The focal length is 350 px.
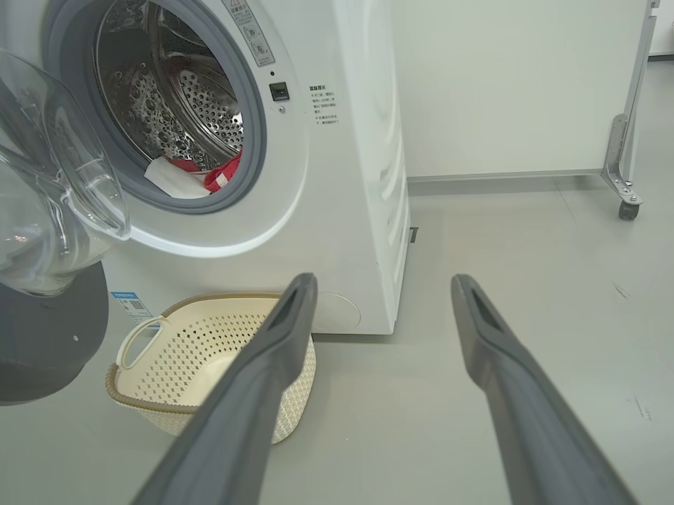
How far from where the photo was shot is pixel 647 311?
0.551m

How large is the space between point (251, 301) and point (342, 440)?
11.05 inches

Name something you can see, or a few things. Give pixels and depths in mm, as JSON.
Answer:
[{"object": "black castor", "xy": [628, 211], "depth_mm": 769}, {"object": "metal leg", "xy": [616, 158], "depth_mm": 856}, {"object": "white partition", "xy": [518, 85], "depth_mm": 847}]

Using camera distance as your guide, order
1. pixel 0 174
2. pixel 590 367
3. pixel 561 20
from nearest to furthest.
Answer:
1. pixel 0 174
2. pixel 590 367
3. pixel 561 20

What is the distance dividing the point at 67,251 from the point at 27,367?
4.96 inches

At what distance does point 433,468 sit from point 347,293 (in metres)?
0.292

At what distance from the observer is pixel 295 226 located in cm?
52.9

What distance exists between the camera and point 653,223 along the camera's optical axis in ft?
2.465

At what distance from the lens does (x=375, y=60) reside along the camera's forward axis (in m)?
0.541

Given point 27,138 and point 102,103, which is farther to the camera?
point 102,103

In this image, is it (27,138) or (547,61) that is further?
(547,61)

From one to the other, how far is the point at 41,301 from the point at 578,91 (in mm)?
1100

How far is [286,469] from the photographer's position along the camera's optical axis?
18.59 inches

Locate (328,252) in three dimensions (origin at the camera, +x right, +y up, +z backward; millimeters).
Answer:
(-11, 0, -542)

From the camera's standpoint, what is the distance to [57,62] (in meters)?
0.528

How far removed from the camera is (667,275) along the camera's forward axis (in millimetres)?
611

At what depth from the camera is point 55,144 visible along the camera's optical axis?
388 millimetres

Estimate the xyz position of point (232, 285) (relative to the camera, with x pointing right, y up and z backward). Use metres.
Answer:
(-0.183, -0.059, -0.627)
